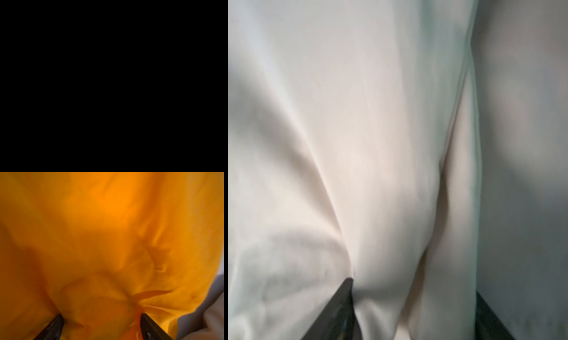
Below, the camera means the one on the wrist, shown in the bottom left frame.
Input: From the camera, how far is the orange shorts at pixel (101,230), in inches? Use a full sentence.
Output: From where the picture was taken, the orange shorts at pixel (101,230) is about 2.8 inches away.
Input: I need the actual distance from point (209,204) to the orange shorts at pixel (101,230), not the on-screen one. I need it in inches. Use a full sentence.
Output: The distance of point (209,204) from the orange shorts at pixel (101,230) is about 3.1 inches.
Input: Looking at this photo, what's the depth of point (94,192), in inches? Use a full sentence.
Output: The z-distance from the camera to point (94,192) is 2.5 inches.
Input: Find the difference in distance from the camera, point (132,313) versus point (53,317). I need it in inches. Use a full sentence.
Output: Measured from the camera, point (132,313) sits behind point (53,317) by 0.8 inches.
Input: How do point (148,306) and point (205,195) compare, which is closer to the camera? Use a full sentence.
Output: Of point (148,306) and point (205,195), the shallower in depth is point (205,195).
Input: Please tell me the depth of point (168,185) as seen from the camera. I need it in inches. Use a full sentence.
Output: In this image, the depth of point (168,185) is roughly 2.7 inches.
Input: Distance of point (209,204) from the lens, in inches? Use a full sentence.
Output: Point (209,204) lies at roughly 3.1 inches from the camera.
